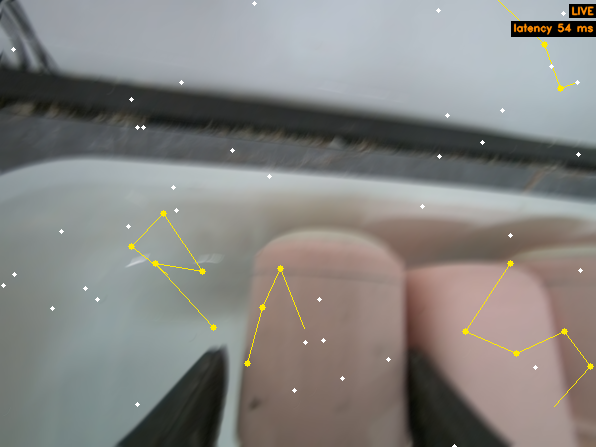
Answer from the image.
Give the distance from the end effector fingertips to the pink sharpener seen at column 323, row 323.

Roughly 3 centimeters

